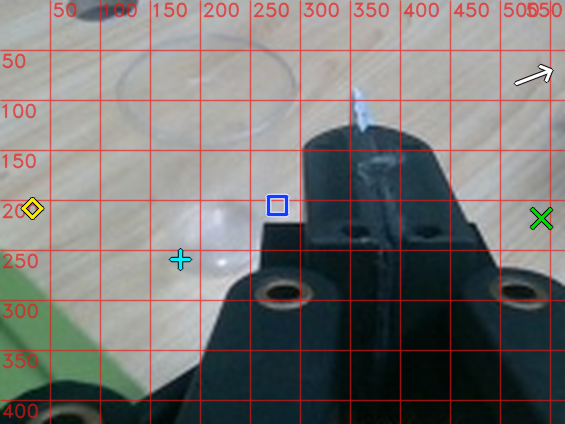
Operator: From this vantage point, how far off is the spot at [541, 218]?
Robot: Approx. 13.8 inches.
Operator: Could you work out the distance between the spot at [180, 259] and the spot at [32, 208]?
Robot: Approx. 3.5 inches.
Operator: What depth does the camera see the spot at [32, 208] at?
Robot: Approx. 13.8 inches.
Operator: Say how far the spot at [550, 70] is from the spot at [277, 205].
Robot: Approx. 8.5 inches.
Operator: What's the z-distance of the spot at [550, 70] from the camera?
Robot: Approx. 17.2 inches.
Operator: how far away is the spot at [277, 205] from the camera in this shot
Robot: Approx. 14.0 inches.
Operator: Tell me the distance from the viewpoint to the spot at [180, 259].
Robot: Approx. 12.5 inches.
